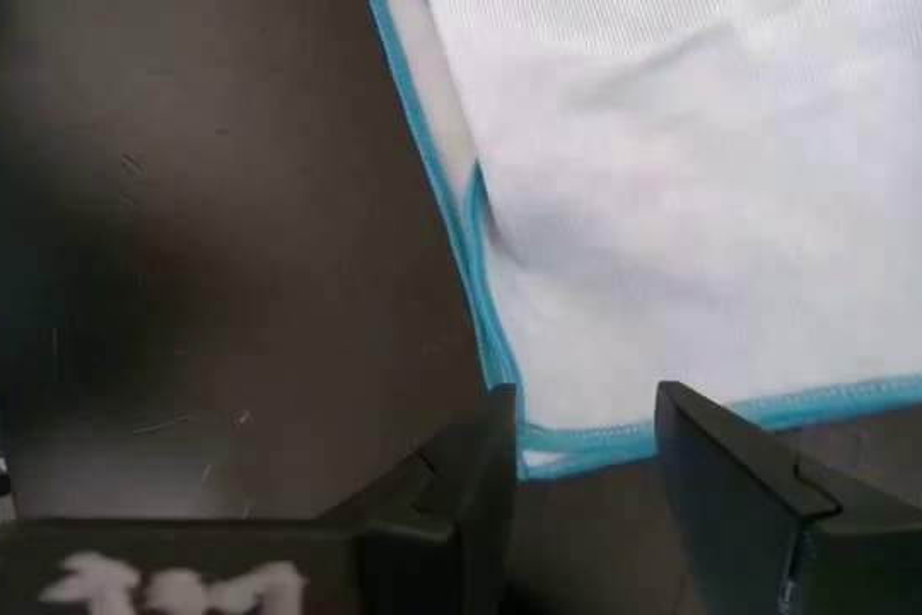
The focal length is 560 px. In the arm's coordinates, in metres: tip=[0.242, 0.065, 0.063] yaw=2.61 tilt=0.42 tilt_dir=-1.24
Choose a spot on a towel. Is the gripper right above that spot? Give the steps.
Towel: at (755, 180)
Spot straight below the gripper: (636, 352)
Offset right in the picture ≈ 0.032 m
Offset up in the picture ≈ 0.052 m
Picture right, in the arm's axes = (cos(yaw), sin(yaw)) = (cos(2.61), sin(2.61)) = (-0.862, 0.507)
Picture up, in the arm's axes = (-sin(yaw), cos(yaw)) = (-0.507, -0.862)
Move = offset right · picture right + offset up · picture up = 0.032 · (-0.862, 0.507) + 0.052 · (-0.507, -0.862) = (-0.054, -0.029) m
Goal = tip + move = (0.242, 0.065) + (-0.054, -0.029) = (0.188, 0.036) m
Distance to move = √((-0.054)² + (-0.029)²) = 0.061 m
Lined up (within 0.02 m)? 0.061 ≥ 0.02, so no
